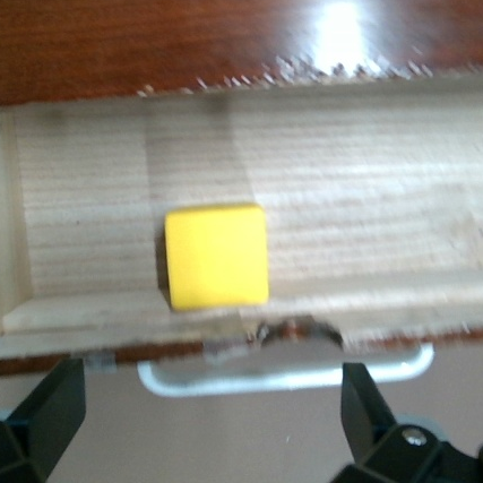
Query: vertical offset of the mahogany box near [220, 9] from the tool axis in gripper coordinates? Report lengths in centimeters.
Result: The gripper's vertical error to the mahogany box near [220, 9], expressed in its own frame, is 13.8 centimeters up.
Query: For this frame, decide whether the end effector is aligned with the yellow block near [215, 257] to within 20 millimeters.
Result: No
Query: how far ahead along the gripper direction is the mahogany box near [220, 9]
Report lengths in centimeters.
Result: Depth-wise, along the approach, the mahogany box near [220, 9] lies in front of the fingers by 2.5 centimeters.
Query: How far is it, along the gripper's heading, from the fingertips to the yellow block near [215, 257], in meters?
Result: Looking down the gripper's axis, the fingertips are behind the yellow block near [215, 257] by 0.058 meters.
